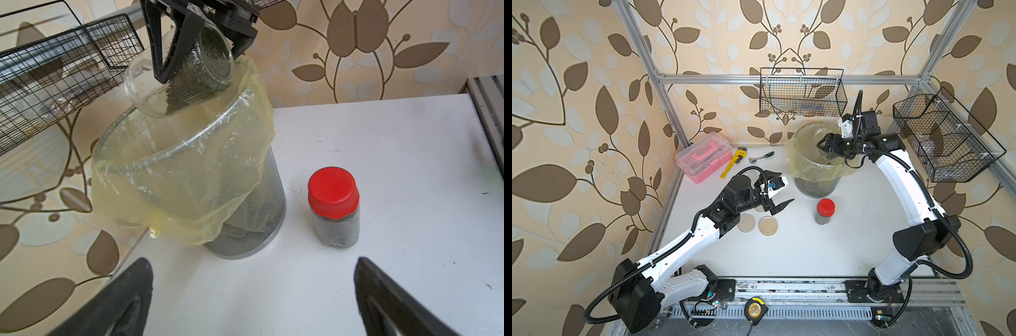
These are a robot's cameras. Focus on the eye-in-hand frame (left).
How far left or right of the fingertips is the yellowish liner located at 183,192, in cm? left by 7.8
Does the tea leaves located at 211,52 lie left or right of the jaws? left
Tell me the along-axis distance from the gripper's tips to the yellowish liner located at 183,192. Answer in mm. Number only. 122
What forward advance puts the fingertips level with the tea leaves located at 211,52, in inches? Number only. 7.1
